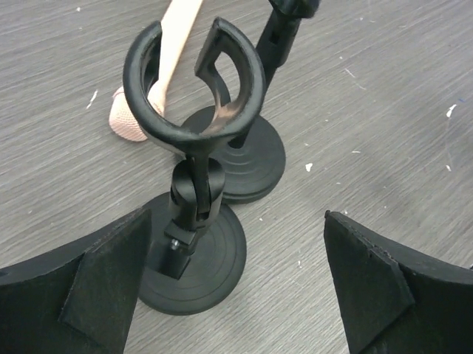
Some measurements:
Does the black stand at (252, 158) lie on the left-hand or right-hand side of the gripper? Answer: right
What forward advance puts the fingertips level with the black stand at (252, 158) in millimetres? Answer: 143 mm from the fingertips.
